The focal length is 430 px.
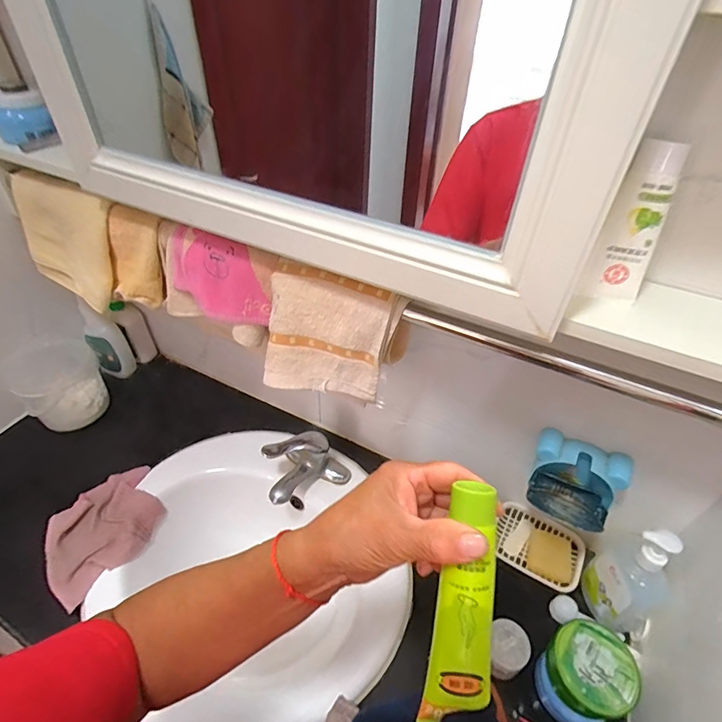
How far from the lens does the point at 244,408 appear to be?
36.82 inches

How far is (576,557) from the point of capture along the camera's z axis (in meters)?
0.668

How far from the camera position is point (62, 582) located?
2.113 feet

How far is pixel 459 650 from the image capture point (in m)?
0.255

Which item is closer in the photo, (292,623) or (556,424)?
(292,623)

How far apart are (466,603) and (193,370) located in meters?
0.872

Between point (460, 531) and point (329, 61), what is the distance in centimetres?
173.6

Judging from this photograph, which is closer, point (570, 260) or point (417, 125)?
point (570, 260)

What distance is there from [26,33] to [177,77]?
49.8 cm

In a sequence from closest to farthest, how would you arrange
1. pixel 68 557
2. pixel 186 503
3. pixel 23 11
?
1. pixel 23 11
2. pixel 68 557
3. pixel 186 503

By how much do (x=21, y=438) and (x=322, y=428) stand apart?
2.043ft

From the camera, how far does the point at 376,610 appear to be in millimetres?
619

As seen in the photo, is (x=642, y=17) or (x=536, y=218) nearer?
(x=642, y=17)

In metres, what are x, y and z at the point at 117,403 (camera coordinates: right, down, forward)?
(-0.543, 0.095, 0.957)

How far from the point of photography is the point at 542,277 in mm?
339

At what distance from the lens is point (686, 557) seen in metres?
0.555

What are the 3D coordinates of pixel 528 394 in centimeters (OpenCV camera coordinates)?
(26.8, 5.3, 68.6)

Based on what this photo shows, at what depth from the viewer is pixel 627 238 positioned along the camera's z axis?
1.157 ft

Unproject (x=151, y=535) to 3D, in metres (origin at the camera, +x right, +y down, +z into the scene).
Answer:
(-0.347, 0.289, 0.710)

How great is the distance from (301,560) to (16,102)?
0.799 m

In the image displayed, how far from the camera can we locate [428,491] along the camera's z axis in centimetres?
28.5

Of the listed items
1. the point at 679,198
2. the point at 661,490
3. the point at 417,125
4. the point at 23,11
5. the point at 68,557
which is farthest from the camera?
the point at 417,125

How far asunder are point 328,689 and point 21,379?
0.836m
